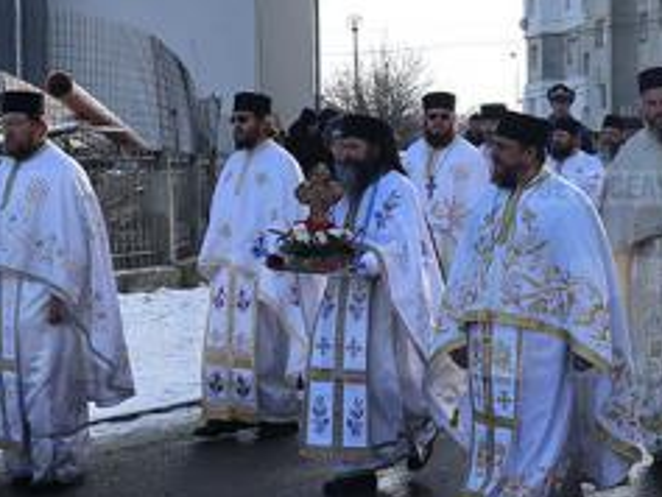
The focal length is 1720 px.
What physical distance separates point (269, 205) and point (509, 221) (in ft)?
11.2

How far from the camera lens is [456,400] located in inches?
358

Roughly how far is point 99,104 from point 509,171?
13976 mm

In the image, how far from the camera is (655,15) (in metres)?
74.0

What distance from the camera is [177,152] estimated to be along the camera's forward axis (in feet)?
70.0

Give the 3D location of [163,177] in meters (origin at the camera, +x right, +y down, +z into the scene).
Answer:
(-1.79, -0.76, 18.43)

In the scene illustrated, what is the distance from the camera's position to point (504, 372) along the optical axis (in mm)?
7331

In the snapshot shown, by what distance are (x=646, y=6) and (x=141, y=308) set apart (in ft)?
204

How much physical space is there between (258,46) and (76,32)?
440cm

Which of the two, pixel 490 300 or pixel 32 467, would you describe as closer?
pixel 490 300

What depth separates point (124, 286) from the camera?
17388mm

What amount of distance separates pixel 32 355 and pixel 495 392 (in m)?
2.77

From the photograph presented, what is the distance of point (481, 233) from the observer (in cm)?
756

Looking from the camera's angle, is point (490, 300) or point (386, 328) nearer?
point (490, 300)

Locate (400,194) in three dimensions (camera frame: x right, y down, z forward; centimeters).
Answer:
(36, -28, 889)

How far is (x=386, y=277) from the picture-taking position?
8.84 meters

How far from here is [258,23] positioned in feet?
95.0

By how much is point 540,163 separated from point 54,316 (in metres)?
2.88

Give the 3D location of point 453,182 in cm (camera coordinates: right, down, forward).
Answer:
(93, -49, 1292)

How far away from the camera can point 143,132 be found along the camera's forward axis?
2278 centimetres
